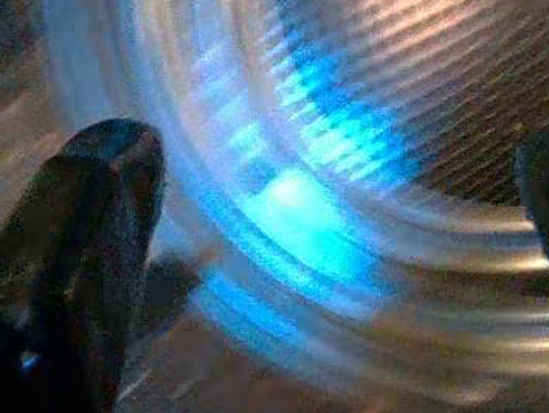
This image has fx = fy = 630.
how far apart the surface at (55, 204) and the surface at (281, 97)
I need it in mm. Leave out the unit. -> 410
how far apart the surface at (359, 152) and the surface at (50, 250)
I need it in mm. Leave out the unit. -> 426
how far apart the surface at (92, 246) and the surface at (298, 211)
I need it in mm. Leave out the unit. -> 417
